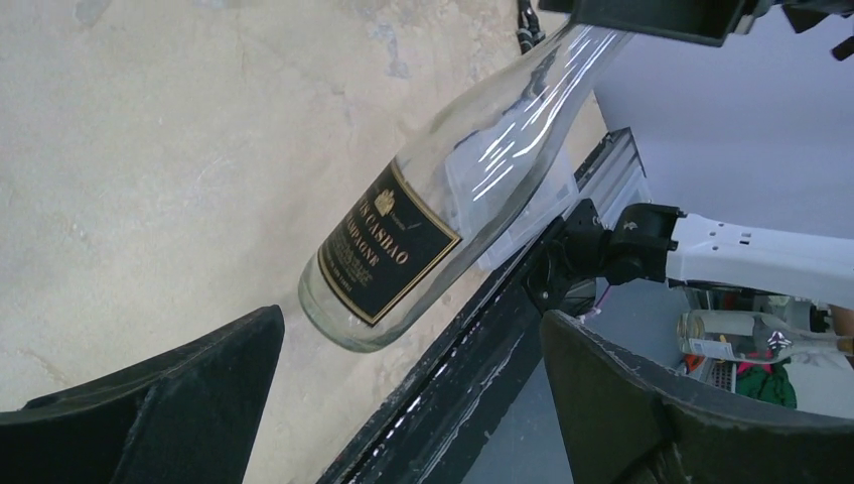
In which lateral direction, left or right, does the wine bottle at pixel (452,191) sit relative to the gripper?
Confirmed: right.
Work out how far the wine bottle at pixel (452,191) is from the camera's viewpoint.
It's roughly 24.3 cm from the lens.
